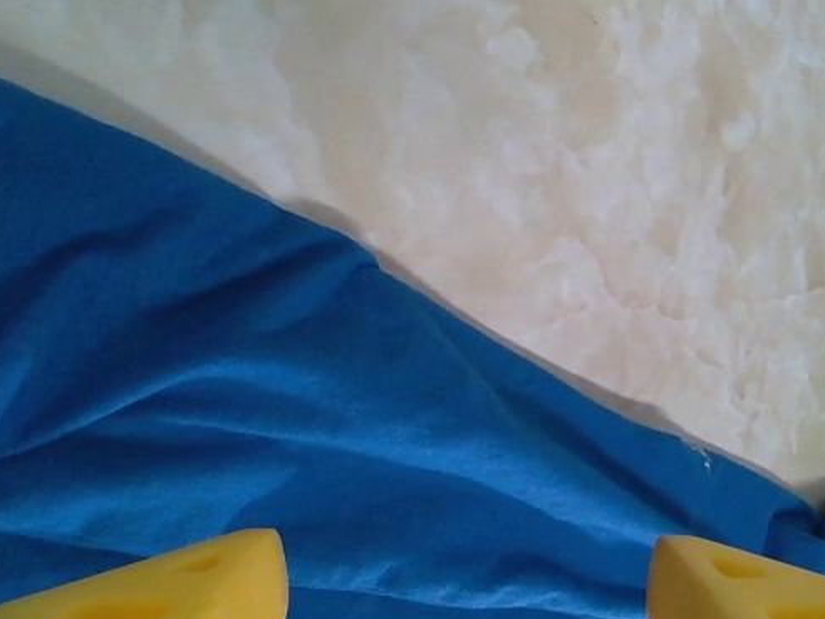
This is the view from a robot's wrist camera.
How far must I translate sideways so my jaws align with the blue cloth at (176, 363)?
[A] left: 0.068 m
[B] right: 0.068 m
[A] left: 0.068 m

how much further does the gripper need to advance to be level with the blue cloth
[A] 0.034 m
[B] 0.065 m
[B] 0.065 m

